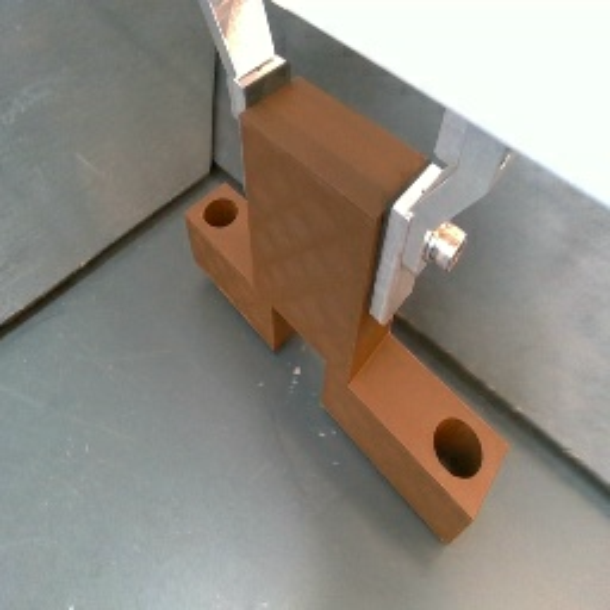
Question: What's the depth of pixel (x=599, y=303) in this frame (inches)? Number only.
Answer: 6.7

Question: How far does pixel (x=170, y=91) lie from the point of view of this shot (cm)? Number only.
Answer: 26.9

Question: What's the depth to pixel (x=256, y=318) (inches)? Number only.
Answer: 8.3

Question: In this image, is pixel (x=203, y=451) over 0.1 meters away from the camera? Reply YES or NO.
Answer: YES.

